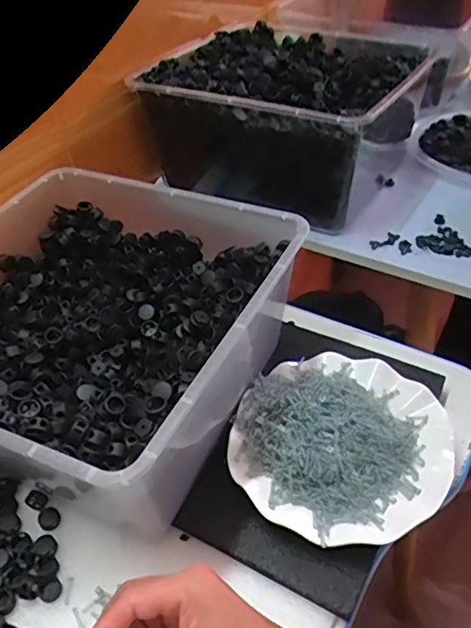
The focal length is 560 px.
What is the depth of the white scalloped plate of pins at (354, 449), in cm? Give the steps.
Endpoints: (227, 449), (454, 449)
Actual size ≈ 19.8 cm
Apparent size = 454 - 227 = 227 px
Depth = focal length · actual size / apparent size = 560 · 19.8 / 227 = 48.8 cm
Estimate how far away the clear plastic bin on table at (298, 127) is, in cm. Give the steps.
Endpoints: (125, 82), (414, 82)
Actual size ≈ 37.1 cm
Apparent size = 414 - 125 = 289 px
Depth = focal length · actual size / apparent size = 560 · 37.1 / 289 = 71.9 cm
